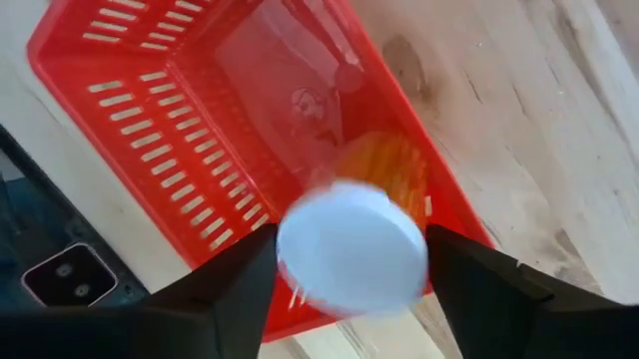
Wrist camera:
Relative to my gripper, is the basket at (180, 150) on the left or the right? Answer in a sentence. Answer: To grasp the basket at (180, 150), the jaws have to slide left.
Along the tool's pointing axis, how far past the tip is the basket at (180, 150)? Answer in a sentence. Answer: Looking down the gripper's axis, the fingertips are behind the basket at (180, 150) by 2.1 in.
Do you know how far the fingertips are from the pill bottle at (351, 247)? Answer in a sentence. Answer: Right now, the pill bottle at (351, 247) is 0.6 in from the gripper tips.
The basket at (180, 150): how far above or below the gripper axis, as the wrist camera sees it? Answer in a sentence. Answer: In the wrist camera image, the vertical offset of the basket at (180, 150) from the gripper's pointing line is 0.6 in up.
